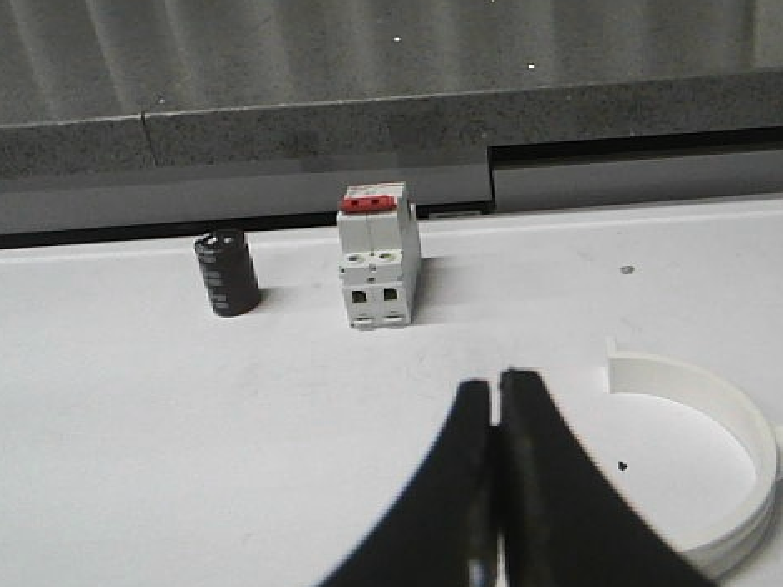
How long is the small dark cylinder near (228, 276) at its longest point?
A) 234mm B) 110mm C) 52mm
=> C
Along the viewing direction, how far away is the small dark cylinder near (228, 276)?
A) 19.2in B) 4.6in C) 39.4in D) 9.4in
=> A
